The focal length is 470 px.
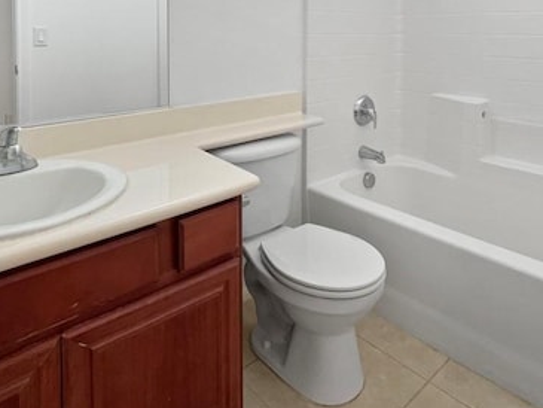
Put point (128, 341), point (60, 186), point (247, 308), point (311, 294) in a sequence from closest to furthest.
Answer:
point (128, 341)
point (60, 186)
point (311, 294)
point (247, 308)

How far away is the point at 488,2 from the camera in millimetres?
2099

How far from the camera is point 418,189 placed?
2.49 m

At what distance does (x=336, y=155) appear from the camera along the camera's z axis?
90.2 inches

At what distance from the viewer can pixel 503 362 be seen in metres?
1.63

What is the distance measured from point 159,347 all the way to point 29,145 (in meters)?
0.69

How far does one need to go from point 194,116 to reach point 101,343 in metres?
0.91

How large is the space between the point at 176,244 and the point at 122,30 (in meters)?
0.80

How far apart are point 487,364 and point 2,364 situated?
149 centimetres

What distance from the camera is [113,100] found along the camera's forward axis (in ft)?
4.95

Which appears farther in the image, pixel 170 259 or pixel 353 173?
pixel 353 173

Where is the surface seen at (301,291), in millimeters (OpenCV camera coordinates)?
(94, 264, 1492)

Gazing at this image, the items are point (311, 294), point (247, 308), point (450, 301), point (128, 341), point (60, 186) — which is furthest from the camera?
point (247, 308)

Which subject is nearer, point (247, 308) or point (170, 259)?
point (170, 259)

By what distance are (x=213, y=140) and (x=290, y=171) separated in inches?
14.2

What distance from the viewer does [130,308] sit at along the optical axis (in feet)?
3.41

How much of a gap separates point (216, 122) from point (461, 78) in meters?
1.30

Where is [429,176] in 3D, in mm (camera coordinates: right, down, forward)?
(823, -149, 2446)

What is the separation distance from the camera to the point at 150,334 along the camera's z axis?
3.57ft

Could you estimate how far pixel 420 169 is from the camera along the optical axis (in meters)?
2.47

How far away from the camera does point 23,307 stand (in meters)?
0.87

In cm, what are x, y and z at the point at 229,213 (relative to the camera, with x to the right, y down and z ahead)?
(-10, 2, 118)

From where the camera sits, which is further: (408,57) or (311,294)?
(408,57)
